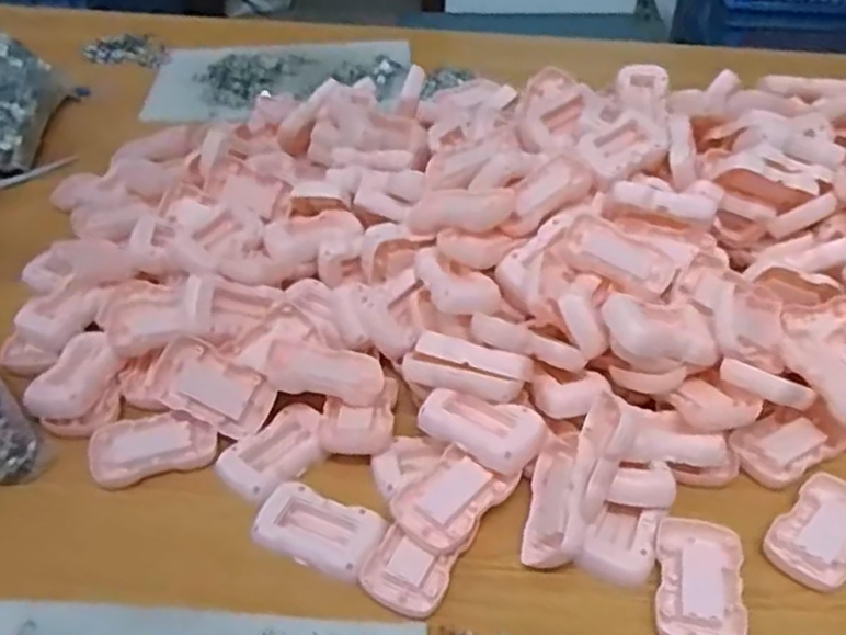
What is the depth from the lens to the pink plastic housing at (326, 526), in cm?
54.9
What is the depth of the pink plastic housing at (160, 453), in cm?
60.8
